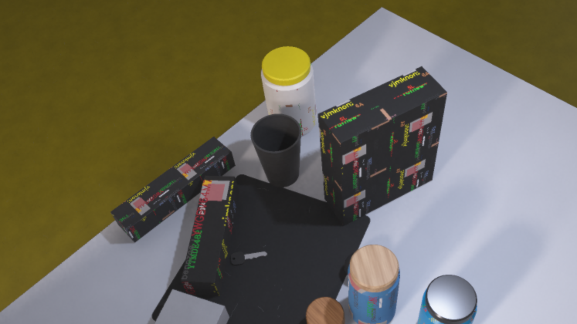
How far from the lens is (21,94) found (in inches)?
88.47

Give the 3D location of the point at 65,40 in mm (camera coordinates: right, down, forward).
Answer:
(-872, -475, 2409)

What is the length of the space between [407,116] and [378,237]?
0.205 meters

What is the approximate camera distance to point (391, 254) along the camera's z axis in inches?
28.68

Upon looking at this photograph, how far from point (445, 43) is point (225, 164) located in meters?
0.475

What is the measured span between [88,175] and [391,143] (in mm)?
1425

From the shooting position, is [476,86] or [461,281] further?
[476,86]

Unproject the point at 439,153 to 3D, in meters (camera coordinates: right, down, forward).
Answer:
(0.244, -0.013, 0.970)

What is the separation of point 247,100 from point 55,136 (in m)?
0.668

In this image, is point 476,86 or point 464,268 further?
point 476,86

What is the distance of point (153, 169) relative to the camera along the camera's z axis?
1.981 metres

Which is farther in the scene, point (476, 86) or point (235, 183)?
point (476, 86)

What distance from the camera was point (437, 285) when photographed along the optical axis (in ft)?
2.387

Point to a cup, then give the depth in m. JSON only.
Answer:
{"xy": [278, 139], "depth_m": 0.949}

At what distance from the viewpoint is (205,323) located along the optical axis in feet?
2.596

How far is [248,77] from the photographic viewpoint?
86.44 inches

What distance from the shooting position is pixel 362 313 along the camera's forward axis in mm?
768

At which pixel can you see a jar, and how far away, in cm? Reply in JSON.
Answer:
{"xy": [447, 312], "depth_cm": 70.6}

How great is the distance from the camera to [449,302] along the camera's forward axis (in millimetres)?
713

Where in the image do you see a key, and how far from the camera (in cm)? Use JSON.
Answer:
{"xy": [242, 257], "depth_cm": 88.5}
